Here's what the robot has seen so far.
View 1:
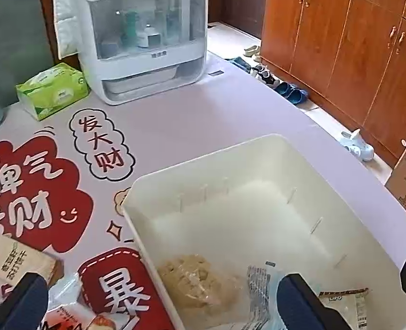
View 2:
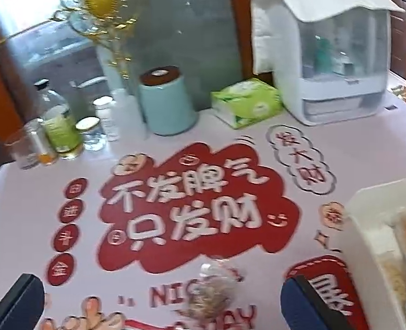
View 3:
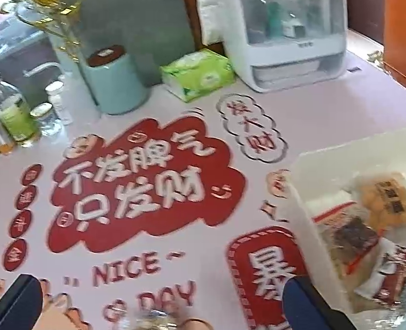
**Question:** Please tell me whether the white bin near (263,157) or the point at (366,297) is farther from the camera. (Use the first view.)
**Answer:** white bin near (263,157)

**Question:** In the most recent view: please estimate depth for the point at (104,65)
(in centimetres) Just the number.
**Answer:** 57

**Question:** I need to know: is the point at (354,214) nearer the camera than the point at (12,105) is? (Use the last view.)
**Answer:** yep

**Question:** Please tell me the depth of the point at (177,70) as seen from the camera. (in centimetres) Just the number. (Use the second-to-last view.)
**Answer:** 63

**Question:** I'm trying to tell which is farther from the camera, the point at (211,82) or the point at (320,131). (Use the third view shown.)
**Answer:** point at (211,82)

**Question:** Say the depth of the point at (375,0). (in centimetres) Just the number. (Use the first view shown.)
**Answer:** 131

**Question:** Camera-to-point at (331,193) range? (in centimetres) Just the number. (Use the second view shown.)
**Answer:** 46

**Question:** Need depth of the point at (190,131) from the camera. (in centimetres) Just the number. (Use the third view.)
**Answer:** 55

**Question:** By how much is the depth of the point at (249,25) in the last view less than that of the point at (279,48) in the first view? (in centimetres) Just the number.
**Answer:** 161

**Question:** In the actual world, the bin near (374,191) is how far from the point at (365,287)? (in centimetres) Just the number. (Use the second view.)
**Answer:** 12

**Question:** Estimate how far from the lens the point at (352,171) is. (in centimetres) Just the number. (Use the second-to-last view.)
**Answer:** 50

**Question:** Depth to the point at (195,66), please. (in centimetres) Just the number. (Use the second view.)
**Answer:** 72

